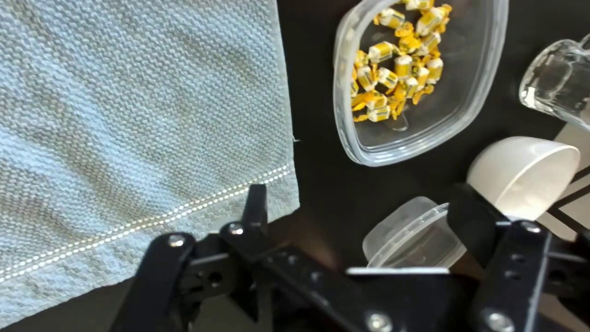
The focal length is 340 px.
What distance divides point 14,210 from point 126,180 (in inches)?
3.25

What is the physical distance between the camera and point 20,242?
10.99 inches

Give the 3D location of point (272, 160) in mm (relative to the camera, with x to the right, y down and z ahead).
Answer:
(-24, -6, 337)

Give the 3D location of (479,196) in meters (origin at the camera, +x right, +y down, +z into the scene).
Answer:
(0.076, 0.012, 0.141)

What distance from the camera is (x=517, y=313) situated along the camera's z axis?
71mm

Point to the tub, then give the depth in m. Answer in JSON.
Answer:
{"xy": [461, 92], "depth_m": 0.345}

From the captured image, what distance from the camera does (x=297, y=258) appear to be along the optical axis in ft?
0.30

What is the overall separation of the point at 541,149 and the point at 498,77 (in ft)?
0.33

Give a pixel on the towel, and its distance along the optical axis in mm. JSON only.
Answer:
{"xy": [147, 120], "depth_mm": 265}

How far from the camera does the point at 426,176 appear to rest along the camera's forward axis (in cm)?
46.5

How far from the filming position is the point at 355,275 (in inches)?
3.84

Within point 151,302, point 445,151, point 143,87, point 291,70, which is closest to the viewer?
point 151,302

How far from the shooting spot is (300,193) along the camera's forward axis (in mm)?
384

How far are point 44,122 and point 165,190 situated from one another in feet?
0.34

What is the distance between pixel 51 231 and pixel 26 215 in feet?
0.08

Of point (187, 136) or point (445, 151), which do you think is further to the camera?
point (445, 151)

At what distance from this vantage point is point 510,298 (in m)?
0.08

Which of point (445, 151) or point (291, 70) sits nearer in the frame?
point (291, 70)

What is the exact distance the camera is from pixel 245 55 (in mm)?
266
